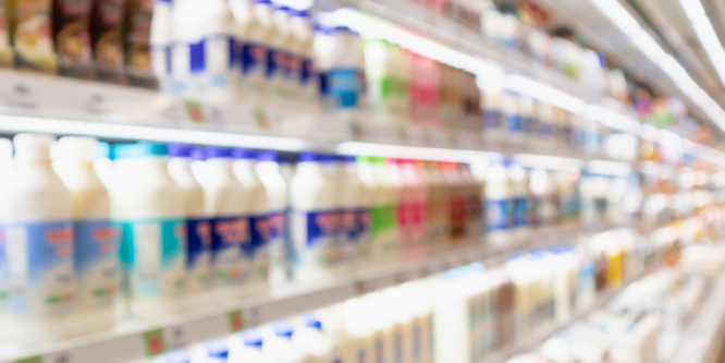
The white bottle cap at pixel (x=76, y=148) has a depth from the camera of 104.1 cm.
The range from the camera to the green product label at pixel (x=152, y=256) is 112.6 cm.
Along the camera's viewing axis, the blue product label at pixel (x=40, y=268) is 98.6 cm out.
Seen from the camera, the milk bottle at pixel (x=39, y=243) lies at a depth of 98.3 cm.
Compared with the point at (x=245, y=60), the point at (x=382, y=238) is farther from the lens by 25.4 cm.
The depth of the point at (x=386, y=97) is 166.1 cm.
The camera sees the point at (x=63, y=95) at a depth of 98.8 cm.
